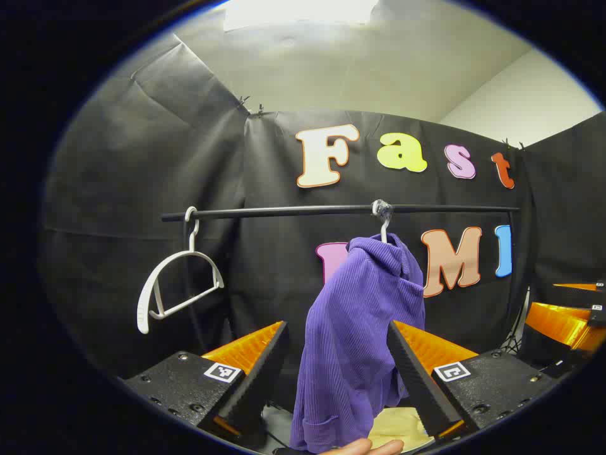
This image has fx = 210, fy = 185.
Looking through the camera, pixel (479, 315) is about 52 centimeters away.
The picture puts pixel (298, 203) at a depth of 72 centimeters.
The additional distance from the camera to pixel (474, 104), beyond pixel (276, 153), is 28 centimeters.
